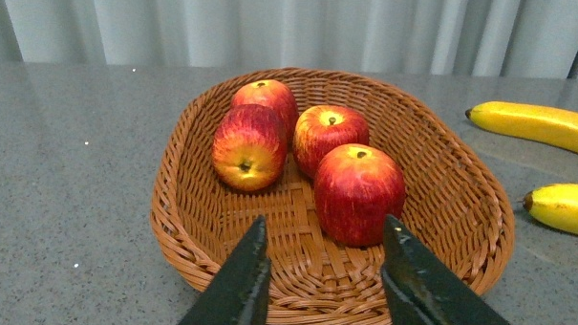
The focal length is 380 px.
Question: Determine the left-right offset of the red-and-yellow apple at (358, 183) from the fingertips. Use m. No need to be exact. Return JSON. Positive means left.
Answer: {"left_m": -0.04}

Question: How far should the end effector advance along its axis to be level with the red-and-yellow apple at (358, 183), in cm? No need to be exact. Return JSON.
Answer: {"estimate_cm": 13}

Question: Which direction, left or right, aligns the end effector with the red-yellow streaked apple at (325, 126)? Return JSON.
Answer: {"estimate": "right"}

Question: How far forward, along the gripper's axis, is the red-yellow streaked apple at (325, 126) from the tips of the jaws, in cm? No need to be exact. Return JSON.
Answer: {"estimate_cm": 21}

